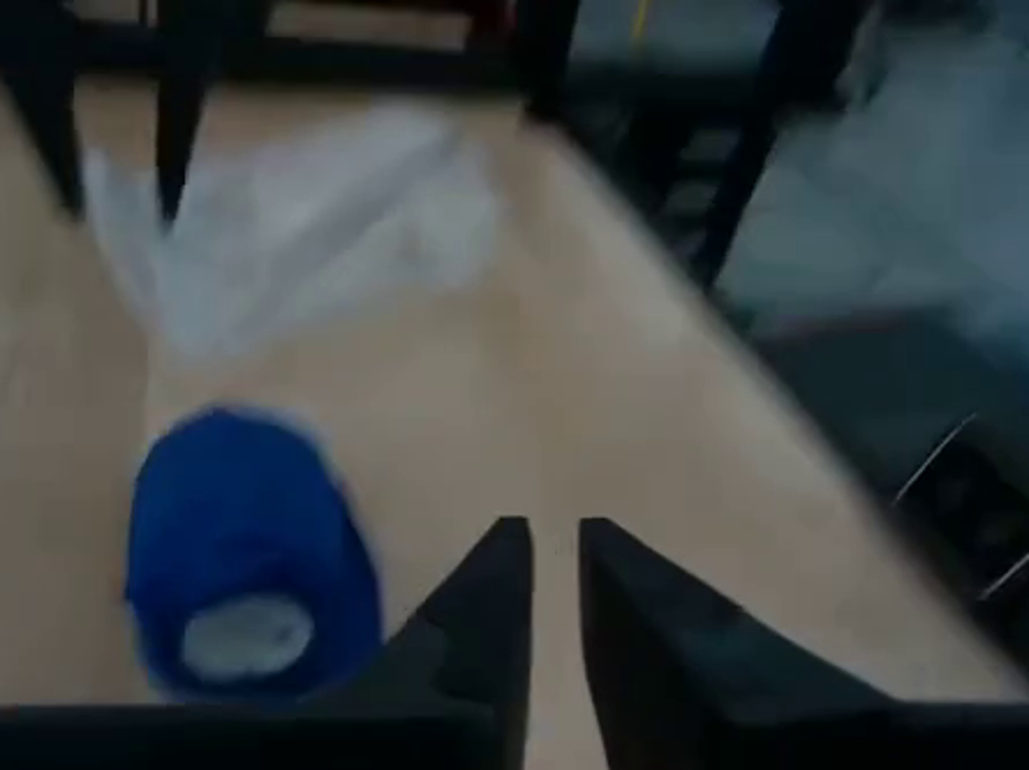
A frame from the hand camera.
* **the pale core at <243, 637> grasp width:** 2.0 cm.
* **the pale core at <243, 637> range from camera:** 16.7 cm.
